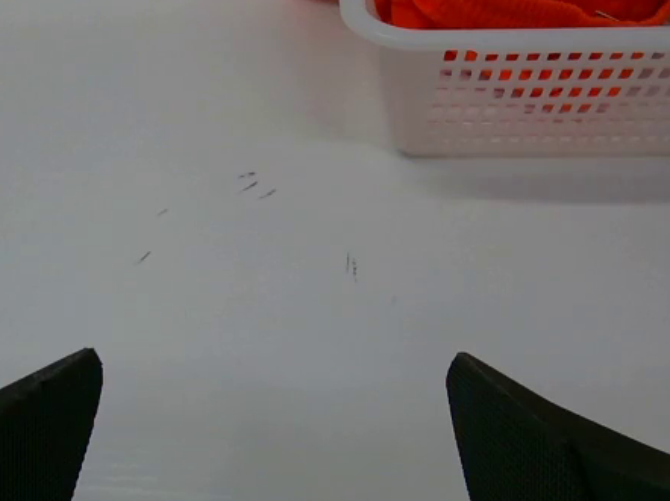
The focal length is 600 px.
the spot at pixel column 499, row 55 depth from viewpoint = 12.3 in.
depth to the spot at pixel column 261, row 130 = 16.0 in.
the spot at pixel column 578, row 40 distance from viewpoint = 11.9 in.
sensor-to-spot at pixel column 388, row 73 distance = 13.2 in.
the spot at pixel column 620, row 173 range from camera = 15.1 in.
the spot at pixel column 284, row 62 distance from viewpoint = 18.2 in.
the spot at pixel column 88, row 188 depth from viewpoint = 14.6 in.
